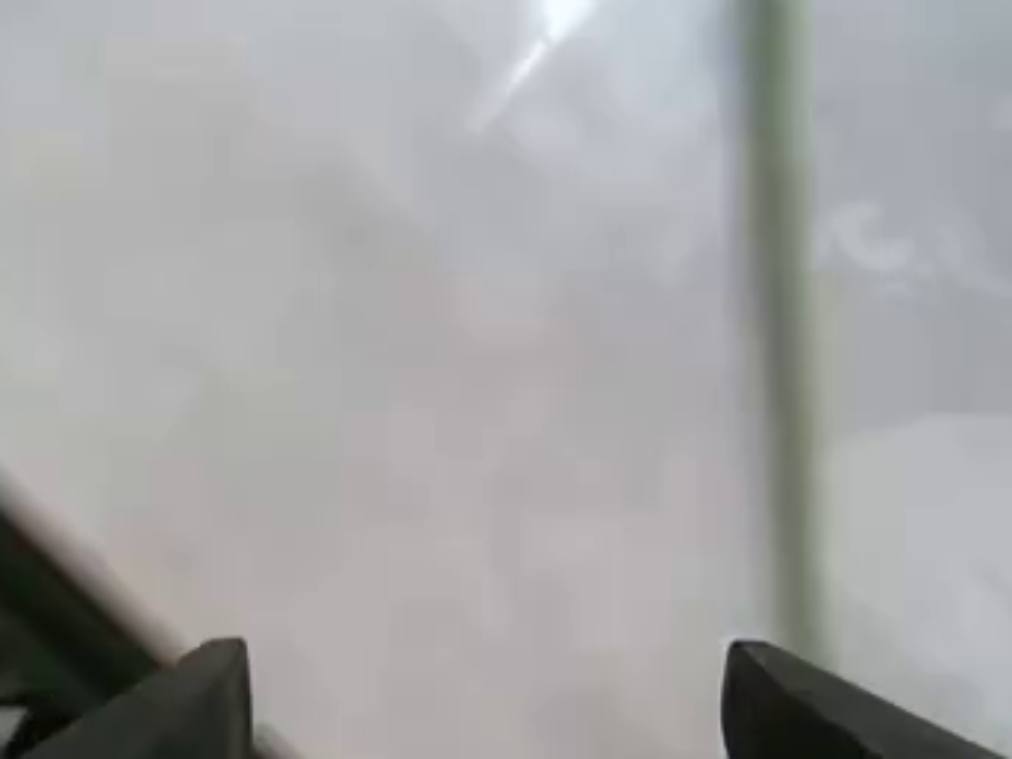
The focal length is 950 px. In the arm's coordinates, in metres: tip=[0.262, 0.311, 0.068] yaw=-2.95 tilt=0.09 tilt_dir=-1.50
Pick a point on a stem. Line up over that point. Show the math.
Stem: pixel (784, 313)
Spot straight below the gripper: (460, 533)
Gap right in the image ≈ 0.055 m
Gap up in the image ≈ 0.038 m
Image right, in the arm's axes = (cos(yaw), sin(yaw)) = (cos(-2.95), sin(-2.95)) = (-0.982, -0.190)
Image up, in the arm's axes = (-sin(yaw), cos(yaw)) = (0.190, -0.982)
Move = gap right × image right + gap up × image up = 0.055 × (-0.982, -0.190) + 0.038 × (0.190, -0.982) = (-0.047, -0.048) m
New position = tip + move = (0.262, 0.311) + (-0.047, -0.048) = (0.215, 0.263) m
Length of the move = √((-0.047)² + (-0.048)²) = 0.067 m
Lined up already (within 0.02 m)? 0.067 ≥ 0.02, so no
